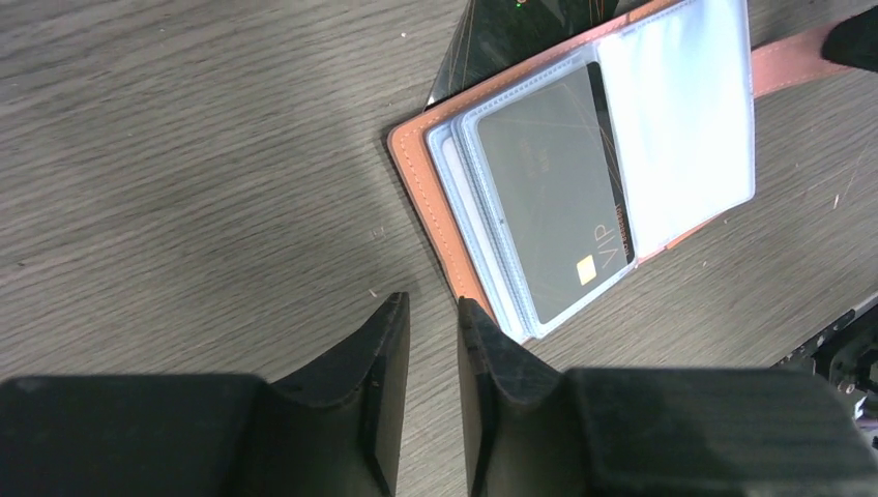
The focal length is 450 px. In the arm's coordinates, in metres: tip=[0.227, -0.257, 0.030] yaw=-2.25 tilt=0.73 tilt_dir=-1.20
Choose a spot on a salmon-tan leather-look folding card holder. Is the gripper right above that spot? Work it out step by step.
Salmon-tan leather-look folding card holder: pixel (572, 165)
Going straight down, the gripper lands at: (410, 288)
Gap right in the image ~ 0.059 m
Gap up in the image ~ 0.044 m
Image right, in the arm's axes = (cos(yaw), sin(yaw)) = (cos(-2.25), sin(-2.25)) = (-0.628, -0.778)
Image up, in the arm's axes = (-sin(yaw), cos(yaw)) = (0.778, -0.628)
Move = gap right * image right + gap up * image up = 0.059 * (-0.628, -0.778) + 0.044 * (0.778, -0.628) = (-0.003, -0.074) m
Goal = tip + move = (0.227, -0.257) + (-0.003, -0.074) = (0.224, -0.331) m
Distance to move = sqrt((-0.003)**2 + (-0.074)**2) = 0.074 m
Lined up (within 0.02 m)? 0.074 >= 0.02, so no
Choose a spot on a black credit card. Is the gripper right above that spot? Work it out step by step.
Black credit card: pixel (547, 132)
Going straight down, the gripper lands at: (410, 288)
Gap right in the image ~ 0.047 m
Gap up in the image ~ 0.056 m
Image right, in the arm's axes = (cos(yaw), sin(yaw)) = (cos(-2.25), sin(-2.25)) = (-0.628, -0.778)
Image up, in the arm's axes = (-sin(yaw), cos(yaw)) = (0.778, -0.628)
Move = gap right * image right + gap up * image up = 0.047 * (-0.628, -0.778) + 0.056 * (0.778, -0.628) = (0.014, -0.072) m
Goal = tip + move = (0.227, -0.257) + (0.014, -0.072) = (0.241, -0.329) m
Distance to move = sqrt(0.014**2 + (-0.072)**2) = 0.073 m
Lined up (within 0.02 m)? 0.073 >= 0.02, so no
